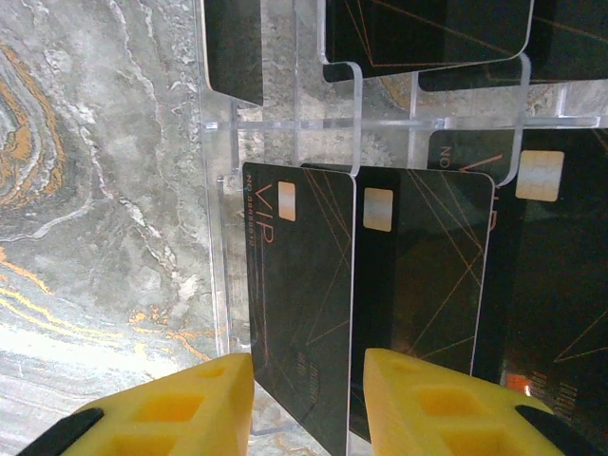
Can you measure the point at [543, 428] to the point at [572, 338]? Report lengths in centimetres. 3.5 centimetres
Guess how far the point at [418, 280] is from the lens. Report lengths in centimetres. 9.3 centimetres
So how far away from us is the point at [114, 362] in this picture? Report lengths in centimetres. 13.2 centimetres
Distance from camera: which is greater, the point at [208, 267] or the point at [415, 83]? The point at [208, 267]
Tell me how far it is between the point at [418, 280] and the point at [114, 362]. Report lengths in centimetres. 11.0 centimetres
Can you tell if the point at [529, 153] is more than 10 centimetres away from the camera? No
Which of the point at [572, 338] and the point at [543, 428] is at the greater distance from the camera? The point at [572, 338]
